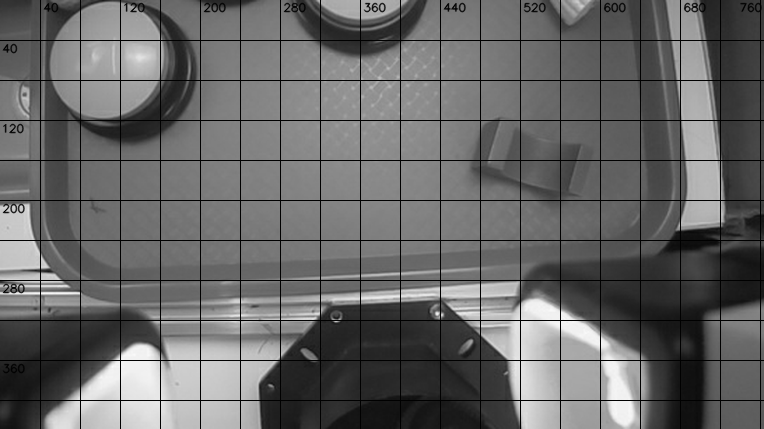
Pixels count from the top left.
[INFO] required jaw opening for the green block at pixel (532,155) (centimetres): 3.1
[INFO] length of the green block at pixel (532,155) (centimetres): 7.0
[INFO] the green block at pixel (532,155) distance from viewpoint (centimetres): 28.7
